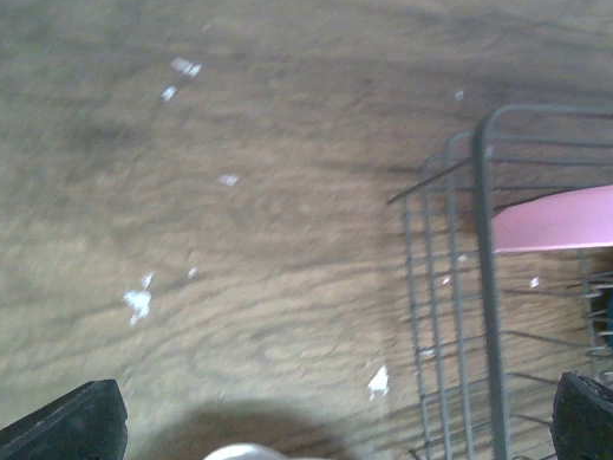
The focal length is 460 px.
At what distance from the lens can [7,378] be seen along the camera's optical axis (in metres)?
0.238

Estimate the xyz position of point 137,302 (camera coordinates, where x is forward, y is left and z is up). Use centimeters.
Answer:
(26.2, 9.4, -4.0)

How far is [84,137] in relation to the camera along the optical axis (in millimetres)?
259

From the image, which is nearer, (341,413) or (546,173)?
(341,413)

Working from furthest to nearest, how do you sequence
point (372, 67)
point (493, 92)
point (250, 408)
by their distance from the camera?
point (493, 92) → point (372, 67) → point (250, 408)

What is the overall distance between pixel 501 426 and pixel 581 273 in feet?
0.797

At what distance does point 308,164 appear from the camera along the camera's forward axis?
1.001ft

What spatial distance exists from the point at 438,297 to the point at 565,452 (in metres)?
0.252

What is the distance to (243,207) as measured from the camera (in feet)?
0.943

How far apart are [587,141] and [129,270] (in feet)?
1.270

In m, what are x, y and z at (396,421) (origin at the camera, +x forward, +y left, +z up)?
(0.314, -0.062, -0.132)

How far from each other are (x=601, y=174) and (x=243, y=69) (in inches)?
13.21

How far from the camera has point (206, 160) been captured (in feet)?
0.924

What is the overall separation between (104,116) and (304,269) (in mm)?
145

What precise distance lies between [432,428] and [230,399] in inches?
5.91

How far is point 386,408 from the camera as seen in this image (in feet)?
1.025

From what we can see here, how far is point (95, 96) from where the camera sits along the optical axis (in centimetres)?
26.3

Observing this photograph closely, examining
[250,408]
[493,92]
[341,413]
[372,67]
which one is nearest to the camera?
[250,408]

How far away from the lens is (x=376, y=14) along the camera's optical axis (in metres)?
0.333

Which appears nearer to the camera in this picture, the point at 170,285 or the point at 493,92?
the point at 170,285

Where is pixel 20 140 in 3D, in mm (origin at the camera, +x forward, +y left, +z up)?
(248, 148, 47)

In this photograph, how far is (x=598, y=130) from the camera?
0.411 meters

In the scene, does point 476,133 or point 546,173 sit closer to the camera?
point 476,133
